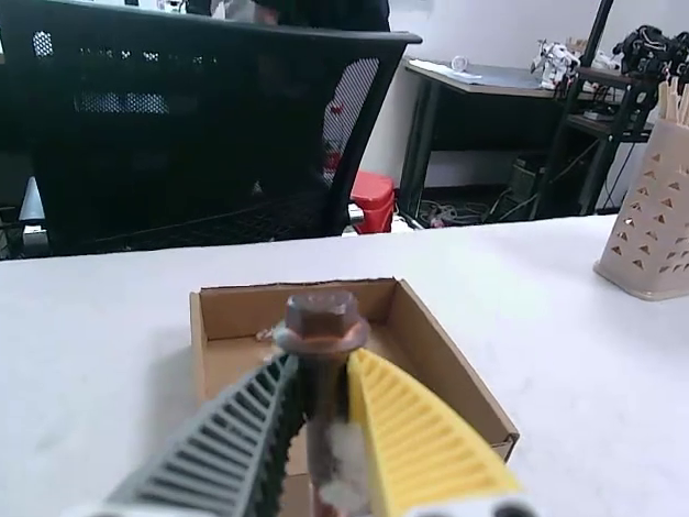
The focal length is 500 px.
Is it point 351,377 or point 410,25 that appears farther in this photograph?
point 410,25

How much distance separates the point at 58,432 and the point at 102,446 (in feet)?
0.098

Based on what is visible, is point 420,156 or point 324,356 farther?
point 420,156

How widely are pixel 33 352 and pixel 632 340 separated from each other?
0.466 meters

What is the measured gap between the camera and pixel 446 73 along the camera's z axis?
192.8 cm

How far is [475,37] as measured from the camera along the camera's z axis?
87.86 inches

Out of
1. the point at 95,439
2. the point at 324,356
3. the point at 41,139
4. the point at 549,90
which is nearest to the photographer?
the point at 324,356

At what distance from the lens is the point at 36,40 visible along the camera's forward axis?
53.9 centimetres

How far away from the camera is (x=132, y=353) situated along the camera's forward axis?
1.165 feet

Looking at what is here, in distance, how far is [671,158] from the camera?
0.440 m

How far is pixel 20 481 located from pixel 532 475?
0.914 feet

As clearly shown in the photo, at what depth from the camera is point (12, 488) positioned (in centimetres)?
25.4

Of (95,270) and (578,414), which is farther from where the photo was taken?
(95,270)

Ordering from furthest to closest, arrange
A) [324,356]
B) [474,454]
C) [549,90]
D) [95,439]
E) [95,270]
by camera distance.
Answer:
[549,90]
[95,270]
[95,439]
[324,356]
[474,454]

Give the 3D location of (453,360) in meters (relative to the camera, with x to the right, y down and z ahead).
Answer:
(0.068, 0.064, 0.311)

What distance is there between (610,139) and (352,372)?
1865 mm

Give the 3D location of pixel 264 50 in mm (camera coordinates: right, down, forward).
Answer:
(-100, -258, 619)

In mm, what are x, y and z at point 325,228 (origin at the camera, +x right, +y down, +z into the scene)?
(-30, -49, 806)

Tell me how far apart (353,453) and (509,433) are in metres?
0.159

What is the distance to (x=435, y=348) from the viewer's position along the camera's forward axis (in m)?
0.330

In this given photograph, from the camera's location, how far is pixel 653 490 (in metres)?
0.283

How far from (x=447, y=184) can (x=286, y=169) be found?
178.1 centimetres

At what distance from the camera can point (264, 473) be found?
8.8cm
